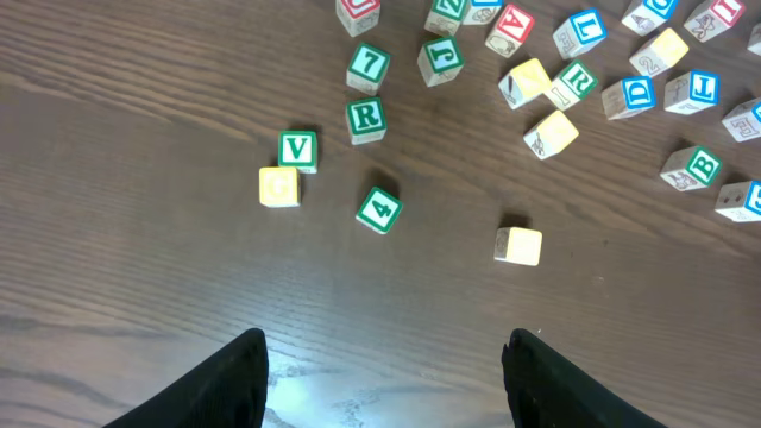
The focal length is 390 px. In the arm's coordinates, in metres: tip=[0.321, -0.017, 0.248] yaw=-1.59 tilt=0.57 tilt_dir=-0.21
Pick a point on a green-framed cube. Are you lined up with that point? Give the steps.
Green-framed cube: at (382, 207)
Going straight down, the gripper lands at: (345, 280)
Error right in the image ≈ 0.029 m
Error up in the image ≈ 0.064 m
Image right, in the arm's axes = (cos(yaw), sin(yaw)) = (cos(-1.59), sin(-1.59)) = (-0.019, -1.000)
Image up, in the arm's axes = (-sin(yaw), cos(yaw)) = (1.000, -0.019)
Move = error right × image right + error up × image up = 0.029 × (-0.019, -1.000) + 0.064 × (1.000, -0.019) = (0.063, -0.030) m
Target = tip + move = (0.321, -0.017) + (0.063, -0.030) = (0.384, -0.047) m
Distance to move = √(0.063² + (-0.030)²) = 0.070 m
Lined up (within 0.02 m)? 0.070 ≥ 0.02, so no
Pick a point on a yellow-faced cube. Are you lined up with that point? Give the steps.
Yellow-faced cube: at (278, 178)
Going straight down, the gripper lands at: (345, 280)
Error right in the image ≈ -0.058 m
Error up in the image ≈ 0.085 m
Image right, in the arm's axes = (cos(yaw), sin(yaw)) = (cos(-1.59), sin(-1.59)) = (-0.019, -1.000)
Image up, in the arm's axes = (-sin(yaw), cos(yaw)) = (1.000, -0.019)
Move = error right × image right + error up × image up = -0.058 × (-0.019, -1.000) + 0.085 × (1.000, -0.019) = (0.086, 0.056) m
Target = tip + move = (0.321, -0.017) + (0.086, 0.056) = (0.407, 0.039) m
Distance to move = √(0.086² + 0.056²) = 0.103 m
Lined up (within 0.02 m)? 0.103 ≥ 0.02, so no
